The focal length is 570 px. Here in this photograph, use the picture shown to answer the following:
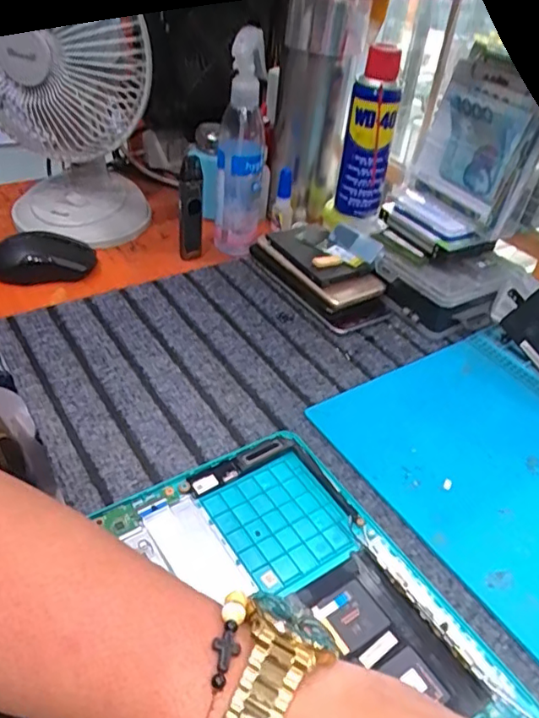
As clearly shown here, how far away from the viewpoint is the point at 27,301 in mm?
599

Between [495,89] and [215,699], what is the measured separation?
0.52 m

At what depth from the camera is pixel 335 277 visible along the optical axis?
580 millimetres

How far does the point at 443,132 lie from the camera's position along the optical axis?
1.844 feet

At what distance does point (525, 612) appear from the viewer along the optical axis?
1.161 feet

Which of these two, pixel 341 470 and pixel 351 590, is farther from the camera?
pixel 341 470

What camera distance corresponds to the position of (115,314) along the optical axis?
55.3cm

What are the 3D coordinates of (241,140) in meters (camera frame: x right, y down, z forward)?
(-0.031, -0.236, 0.622)

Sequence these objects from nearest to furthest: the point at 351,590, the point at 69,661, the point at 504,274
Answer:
the point at 69,661 → the point at 351,590 → the point at 504,274

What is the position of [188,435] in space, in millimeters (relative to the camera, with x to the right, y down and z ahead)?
(-62, 59, 442)

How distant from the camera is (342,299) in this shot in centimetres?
56.7

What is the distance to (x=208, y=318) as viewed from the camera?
0.56 m

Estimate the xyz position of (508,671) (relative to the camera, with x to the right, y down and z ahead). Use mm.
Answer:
(136, 178, 326)

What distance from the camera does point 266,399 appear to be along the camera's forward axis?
485 mm

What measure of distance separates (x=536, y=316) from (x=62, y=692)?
0.47 meters

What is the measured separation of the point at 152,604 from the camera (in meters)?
0.24

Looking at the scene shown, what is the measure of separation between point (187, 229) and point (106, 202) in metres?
0.13

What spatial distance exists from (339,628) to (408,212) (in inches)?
16.55

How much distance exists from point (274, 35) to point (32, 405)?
0.61m

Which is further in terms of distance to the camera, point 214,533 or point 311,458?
point 311,458

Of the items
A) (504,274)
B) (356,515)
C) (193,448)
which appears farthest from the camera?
(504,274)

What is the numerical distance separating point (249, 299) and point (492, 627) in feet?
1.21

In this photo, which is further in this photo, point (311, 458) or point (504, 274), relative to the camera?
point (504, 274)
